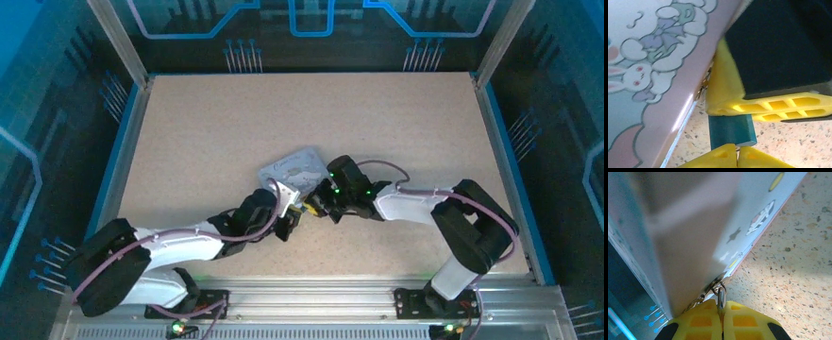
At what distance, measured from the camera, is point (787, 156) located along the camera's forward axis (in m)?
0.16

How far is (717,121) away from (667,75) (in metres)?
0.04

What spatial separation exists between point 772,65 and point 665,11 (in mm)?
61

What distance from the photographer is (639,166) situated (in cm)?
7.3

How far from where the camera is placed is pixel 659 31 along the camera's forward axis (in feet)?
0.31

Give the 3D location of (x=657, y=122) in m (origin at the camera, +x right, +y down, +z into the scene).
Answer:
(-0.025, 0.016, 0.080)

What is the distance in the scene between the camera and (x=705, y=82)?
0.10m

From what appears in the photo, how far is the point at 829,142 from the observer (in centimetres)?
16.7

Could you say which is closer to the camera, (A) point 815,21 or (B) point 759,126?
(A) point 815,21

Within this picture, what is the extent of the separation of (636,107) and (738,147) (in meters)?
0.05

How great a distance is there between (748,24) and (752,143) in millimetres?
56

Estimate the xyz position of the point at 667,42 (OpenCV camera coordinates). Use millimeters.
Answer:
(-24, -20, 94)

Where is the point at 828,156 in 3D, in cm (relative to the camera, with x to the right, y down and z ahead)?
(9.4, 6.3, 16.1)

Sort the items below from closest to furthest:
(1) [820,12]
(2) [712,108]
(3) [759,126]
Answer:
(1) [820,12] → (2) [712,108] → (3) [759,126]

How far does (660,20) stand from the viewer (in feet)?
0.32

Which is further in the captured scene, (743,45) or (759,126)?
(759,126)

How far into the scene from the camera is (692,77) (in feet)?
0.29

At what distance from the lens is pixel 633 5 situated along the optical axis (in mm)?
98

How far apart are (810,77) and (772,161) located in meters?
0.04

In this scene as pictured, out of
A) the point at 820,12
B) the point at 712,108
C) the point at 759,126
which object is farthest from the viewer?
the point at 759,126

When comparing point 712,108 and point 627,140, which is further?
point 712,108

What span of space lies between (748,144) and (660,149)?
0.04 meters

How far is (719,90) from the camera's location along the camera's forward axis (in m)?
0.09
